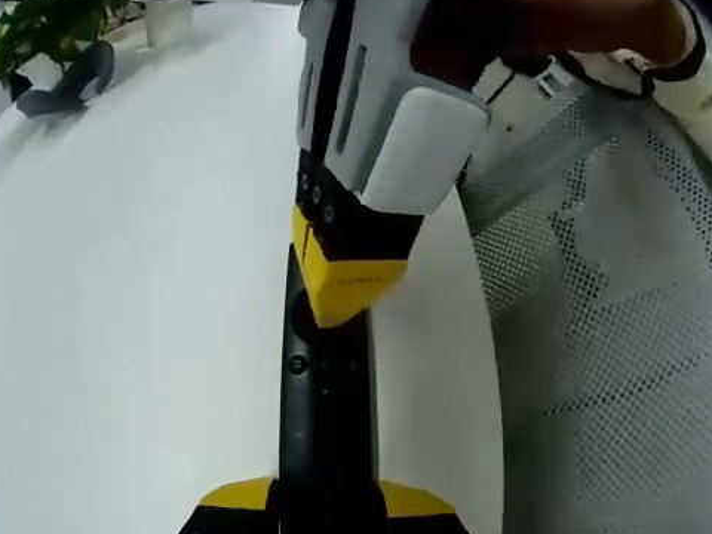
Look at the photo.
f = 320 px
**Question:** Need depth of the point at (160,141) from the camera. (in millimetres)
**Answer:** Roughly 222 mm from the viewpoint.

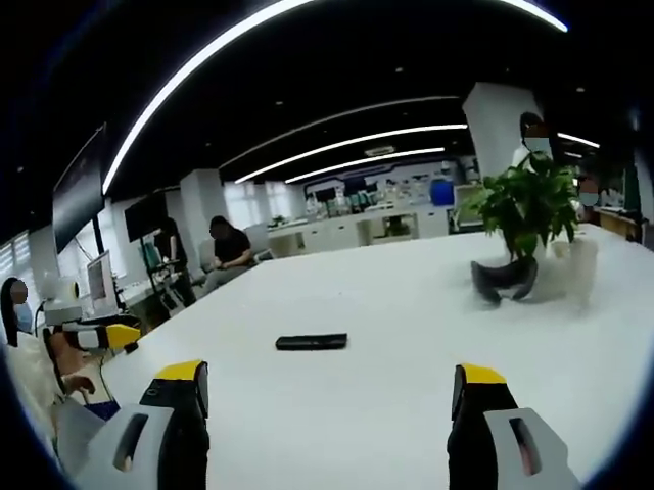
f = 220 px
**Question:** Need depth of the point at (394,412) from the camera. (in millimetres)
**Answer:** Roughly 222 mm from the viewpoint.

